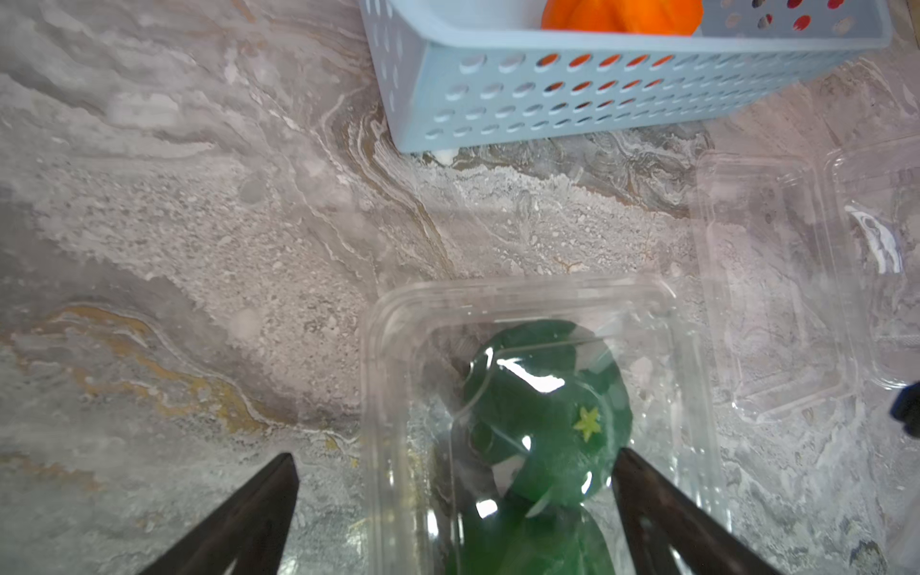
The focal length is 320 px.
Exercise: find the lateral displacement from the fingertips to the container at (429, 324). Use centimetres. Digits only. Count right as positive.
-1.4
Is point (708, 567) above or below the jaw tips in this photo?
below
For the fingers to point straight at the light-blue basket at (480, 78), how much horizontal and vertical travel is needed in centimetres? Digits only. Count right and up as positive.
[+0.9, +9.7]
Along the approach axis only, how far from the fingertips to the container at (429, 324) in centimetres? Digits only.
7.5
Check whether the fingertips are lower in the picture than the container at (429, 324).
yes
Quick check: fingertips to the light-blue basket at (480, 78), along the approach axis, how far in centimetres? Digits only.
7.2
